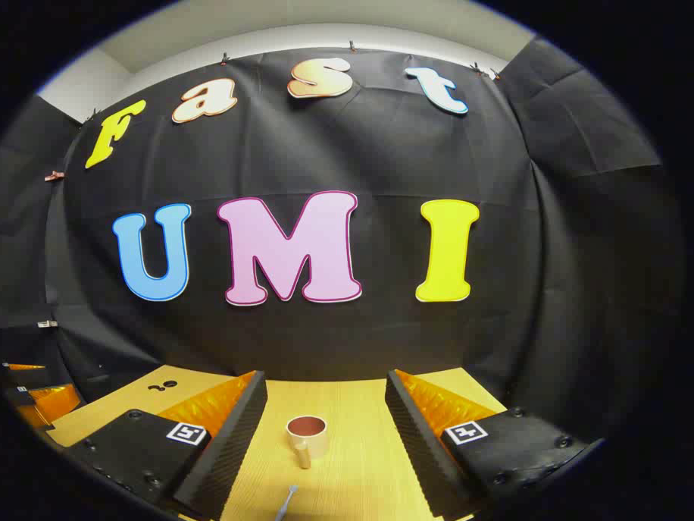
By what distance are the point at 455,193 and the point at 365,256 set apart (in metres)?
0.321

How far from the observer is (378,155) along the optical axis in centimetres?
57.4

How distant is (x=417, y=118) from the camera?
580mm

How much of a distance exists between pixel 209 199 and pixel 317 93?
46.4cm

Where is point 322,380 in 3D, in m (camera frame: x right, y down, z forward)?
(-0.066, 0.403, 0.642)

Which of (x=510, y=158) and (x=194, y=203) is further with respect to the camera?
(x=510, y=158)

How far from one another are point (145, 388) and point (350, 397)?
25.71 inches

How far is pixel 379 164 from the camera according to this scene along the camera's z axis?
1.890ft

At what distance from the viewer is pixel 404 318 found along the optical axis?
0.614 metres

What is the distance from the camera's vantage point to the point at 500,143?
610 mm

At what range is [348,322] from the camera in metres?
0.604

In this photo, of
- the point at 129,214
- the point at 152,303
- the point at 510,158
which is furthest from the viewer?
the point at 510,158

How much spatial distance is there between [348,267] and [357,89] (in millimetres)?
598

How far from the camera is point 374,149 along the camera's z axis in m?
0.573

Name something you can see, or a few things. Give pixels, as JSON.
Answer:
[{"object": "toothbrush", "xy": [282, 510]}, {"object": "cream cup", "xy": [307, 435]}]

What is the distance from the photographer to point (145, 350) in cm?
58.9

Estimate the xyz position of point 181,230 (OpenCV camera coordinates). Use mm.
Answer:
(-427, -92, 523)
